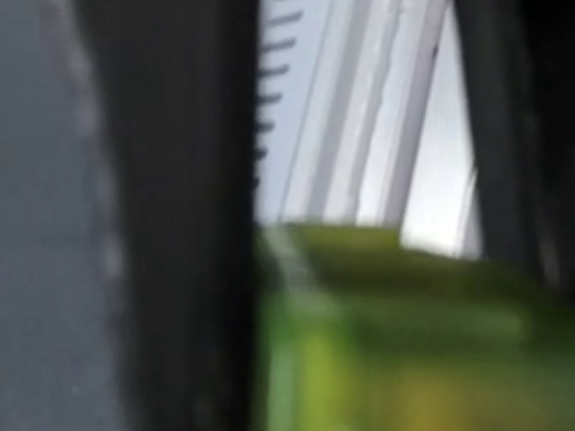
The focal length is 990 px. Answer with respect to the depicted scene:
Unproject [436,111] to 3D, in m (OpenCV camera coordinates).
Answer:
(0.044, -0.030, 0.289)

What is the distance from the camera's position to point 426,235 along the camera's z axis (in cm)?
27.5

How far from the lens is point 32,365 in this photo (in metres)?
0.390

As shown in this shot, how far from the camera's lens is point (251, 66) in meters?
0.054

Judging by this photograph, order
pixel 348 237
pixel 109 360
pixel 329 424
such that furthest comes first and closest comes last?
pixel 109 360
pixel 348 237
pixel 329 424

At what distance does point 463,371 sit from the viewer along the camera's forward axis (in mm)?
49

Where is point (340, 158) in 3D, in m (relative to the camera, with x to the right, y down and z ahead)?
(0.017, -0.018, 0.309)

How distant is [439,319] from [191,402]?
0.015 m

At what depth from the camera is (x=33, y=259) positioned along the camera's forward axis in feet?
1.370

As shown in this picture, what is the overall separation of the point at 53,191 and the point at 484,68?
0.353m

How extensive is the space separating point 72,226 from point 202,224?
361 millimetres

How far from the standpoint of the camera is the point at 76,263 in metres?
0.394

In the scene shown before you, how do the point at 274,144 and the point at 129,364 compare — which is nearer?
the point at 129,364

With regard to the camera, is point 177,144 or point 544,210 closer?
point 177,144

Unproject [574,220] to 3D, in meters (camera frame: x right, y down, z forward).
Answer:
(0.025, 0.000, 0.084)

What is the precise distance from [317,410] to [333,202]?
258 millimetres

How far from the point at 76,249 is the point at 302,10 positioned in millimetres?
135

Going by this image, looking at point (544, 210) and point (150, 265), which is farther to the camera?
point (544, 210)

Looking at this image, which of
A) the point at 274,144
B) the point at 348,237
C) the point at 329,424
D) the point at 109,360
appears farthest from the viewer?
the point at 109,360

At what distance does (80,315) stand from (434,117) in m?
0.166

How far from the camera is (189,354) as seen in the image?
56 mm

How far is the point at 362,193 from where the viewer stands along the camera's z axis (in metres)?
0.298

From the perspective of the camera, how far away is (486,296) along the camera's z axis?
0.201 feet
